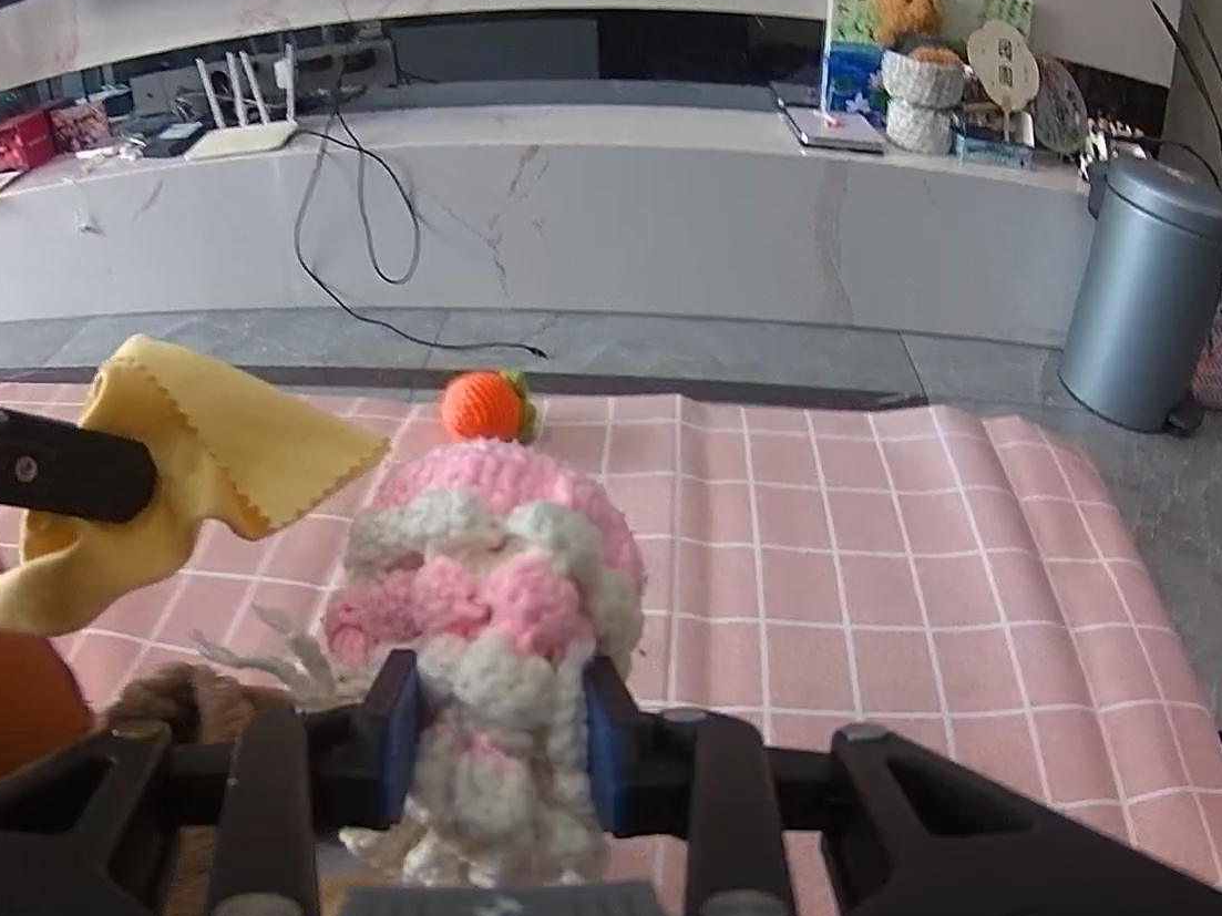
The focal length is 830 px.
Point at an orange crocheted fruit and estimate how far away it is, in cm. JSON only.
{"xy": [481, 407], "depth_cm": 42.7}
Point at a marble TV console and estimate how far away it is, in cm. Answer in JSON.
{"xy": [548, 206], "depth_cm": 129.9}
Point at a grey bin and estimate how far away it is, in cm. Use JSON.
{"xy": [1164, 242], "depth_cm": 89.2}
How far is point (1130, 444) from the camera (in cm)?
103.8
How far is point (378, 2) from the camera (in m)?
1.356
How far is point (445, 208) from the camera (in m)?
1.334
